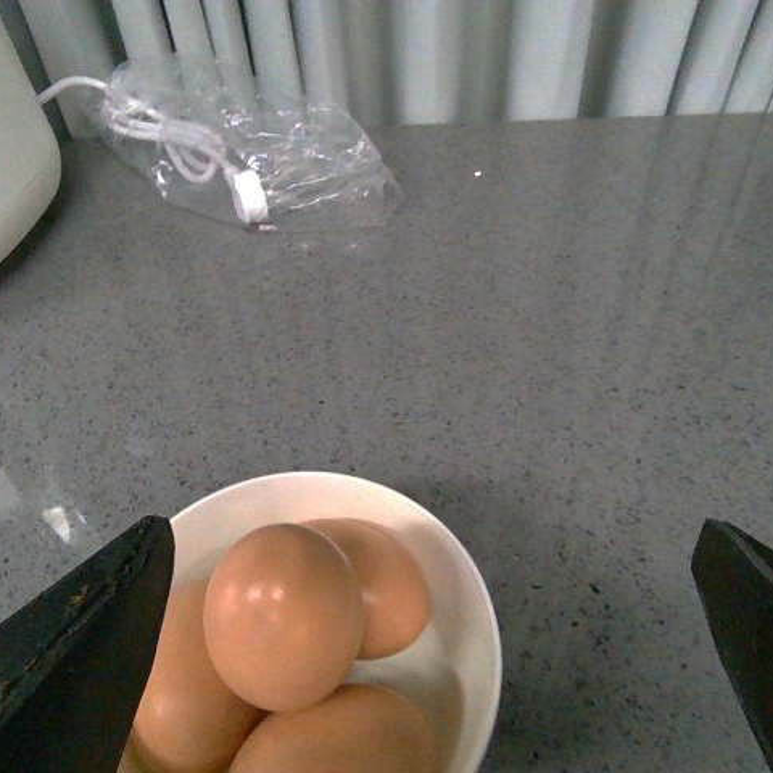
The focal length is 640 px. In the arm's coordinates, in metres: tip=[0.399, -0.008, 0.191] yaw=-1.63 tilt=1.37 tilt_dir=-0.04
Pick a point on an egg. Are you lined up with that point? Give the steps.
Egg: pixel (282, 599)
Spot straight below the gripper: (434, 763)
Gap right in the image ~ -0.034 m
Gap up in the image ~ 0.022 m
Image right, in the arm's axes = (cos(yaw), sin(yaw)) = (cos(-1.63), sin(-1.63)) = (-0.059, -0.998)
Image up, in the arm's axes = (-sin(yaw), cos(yaw)) = (0.998, -0.059)
Move = gap right * image right + gap up * image up = -0.034 * (-0.059, -0.998) + 0.022 * (0.998, -0.059) = (0.024, 0.033) m
Target = tip + move = (0.399, -0.008) + (0.024, 0.033) = (0.423, 0.025) m
Length of the move = sqrt(0.024**2 + 0.033**2) = 0.041 m
Lined up (within 0.02 m)? 0.041 >= 0.02, so no
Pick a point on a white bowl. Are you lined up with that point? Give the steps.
White bowl: pixel (451, 672)
Spot straight below the gripper: (434, 763)
Gap right in the image ~ 0.007 m
Gap up in the image ~ 0.030 m
Image right, in the arm's axes = (cos(yaw), sin(yaw)) = (cos(-1.63), sin(-1.63)) = (-0.059, -0.998)
Image up, in the arm's axes = (-sin(yaw), cos(yaw)) = (0.998, -0.059)
Move = gap right * image right + gap up * image up = 0.007 * (-0.059, -0.998) + 0.030 * (0.998, -0.059) = (0.030, -0.009) m
Target = tip + move = (0.399, -0.008) + (0.030, -0.009) = (0.429, -0.017) m
Length of the move = sqrt(0.030**2 + (-0.009)**2) = 0.031 m
Lined up (within 0.02 m)? 0.031 >= 0.02, so no
